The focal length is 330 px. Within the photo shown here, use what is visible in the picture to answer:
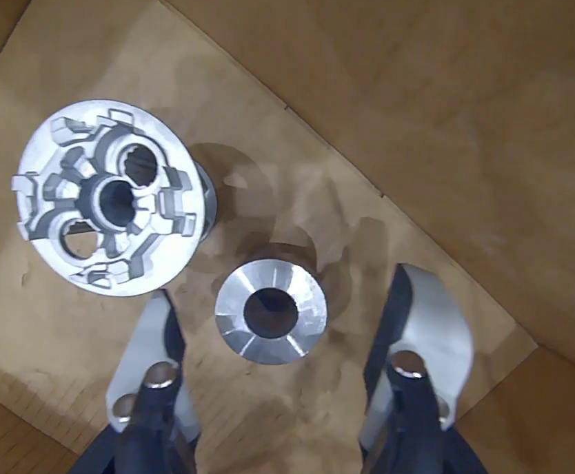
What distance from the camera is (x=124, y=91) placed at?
0.154 m

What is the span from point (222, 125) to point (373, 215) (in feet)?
0.267

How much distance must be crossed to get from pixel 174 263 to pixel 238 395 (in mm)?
106

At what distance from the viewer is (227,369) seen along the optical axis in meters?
0.175

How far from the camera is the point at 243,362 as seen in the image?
0.173m

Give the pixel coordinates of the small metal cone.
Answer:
[270, 311]

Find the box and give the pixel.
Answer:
[482,80]

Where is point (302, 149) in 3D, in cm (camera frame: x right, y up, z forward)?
(0.6, 3.8, 15.8)

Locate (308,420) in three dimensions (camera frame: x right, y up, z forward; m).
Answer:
(0.011, -0.105, 0.178)

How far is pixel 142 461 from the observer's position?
0.064 m

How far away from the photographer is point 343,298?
0.553 ft

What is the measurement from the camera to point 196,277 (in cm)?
16.7

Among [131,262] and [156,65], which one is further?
[156,65]

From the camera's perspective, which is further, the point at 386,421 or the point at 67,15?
the point at 67,15

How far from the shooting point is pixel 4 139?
0.157 m

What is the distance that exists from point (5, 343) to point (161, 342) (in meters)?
0.144

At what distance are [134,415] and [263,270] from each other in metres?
0.059

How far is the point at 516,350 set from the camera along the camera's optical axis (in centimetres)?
17.1

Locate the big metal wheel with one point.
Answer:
(110, 204)

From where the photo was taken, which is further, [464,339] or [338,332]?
[338,332]
